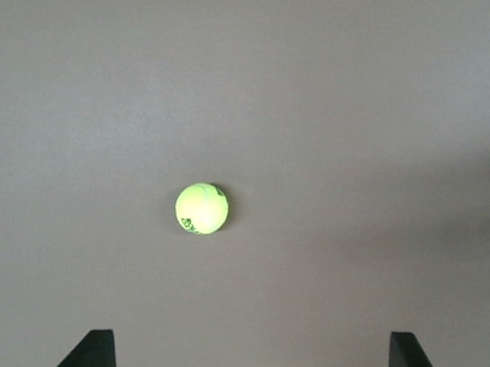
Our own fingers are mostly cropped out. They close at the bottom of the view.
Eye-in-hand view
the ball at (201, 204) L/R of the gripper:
Left
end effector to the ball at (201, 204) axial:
0.432 metres
